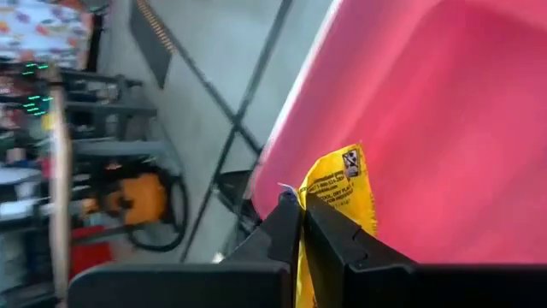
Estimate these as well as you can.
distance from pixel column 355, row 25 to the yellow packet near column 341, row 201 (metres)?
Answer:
0.10 m
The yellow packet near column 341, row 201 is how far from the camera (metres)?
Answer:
0.11 m
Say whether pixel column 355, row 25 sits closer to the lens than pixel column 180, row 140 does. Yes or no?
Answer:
Yes
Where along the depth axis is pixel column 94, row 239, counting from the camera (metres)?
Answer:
2.68 m
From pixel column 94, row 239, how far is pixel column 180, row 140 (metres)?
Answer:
1.37 m
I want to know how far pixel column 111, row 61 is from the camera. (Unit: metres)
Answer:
3.83 m
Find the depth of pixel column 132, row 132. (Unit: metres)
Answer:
2.83 m
